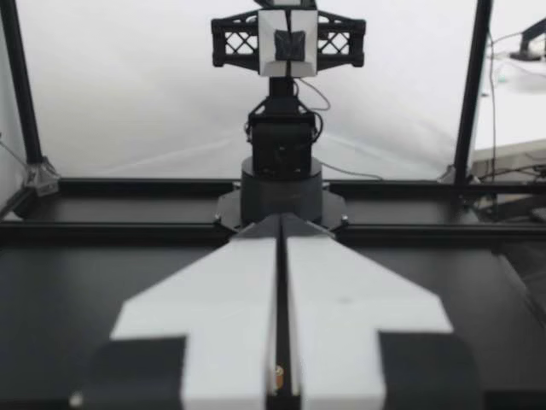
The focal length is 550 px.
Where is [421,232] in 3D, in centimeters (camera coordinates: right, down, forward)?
(19.4, 4.5, 80.6)

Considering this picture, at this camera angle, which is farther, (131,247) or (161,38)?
(161,38)

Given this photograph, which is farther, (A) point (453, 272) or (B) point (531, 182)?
(B) point (531, 182)

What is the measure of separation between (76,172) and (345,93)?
1.682 ft

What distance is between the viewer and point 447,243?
0.799 metres

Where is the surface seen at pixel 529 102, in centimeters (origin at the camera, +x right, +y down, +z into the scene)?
(62.4, -26.1, 141.8)

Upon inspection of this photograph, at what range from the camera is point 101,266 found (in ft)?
2.444

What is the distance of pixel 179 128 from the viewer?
3.219 feet

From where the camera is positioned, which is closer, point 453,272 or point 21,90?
point 453,272

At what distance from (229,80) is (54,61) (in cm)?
29.6

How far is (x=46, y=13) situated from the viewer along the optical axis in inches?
34.77

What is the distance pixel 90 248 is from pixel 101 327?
0.186 meters

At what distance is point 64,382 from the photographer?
21.78 inches

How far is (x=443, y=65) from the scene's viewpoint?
36.81 inches

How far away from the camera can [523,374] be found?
0.563 meters

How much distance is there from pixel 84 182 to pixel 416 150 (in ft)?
1.972

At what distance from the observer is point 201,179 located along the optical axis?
968 mm

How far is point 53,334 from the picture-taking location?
61.9 cm

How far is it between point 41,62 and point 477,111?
29.58 inches

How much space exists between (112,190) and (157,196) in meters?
0.088

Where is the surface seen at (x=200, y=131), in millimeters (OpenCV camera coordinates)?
(-162, -128, 985)
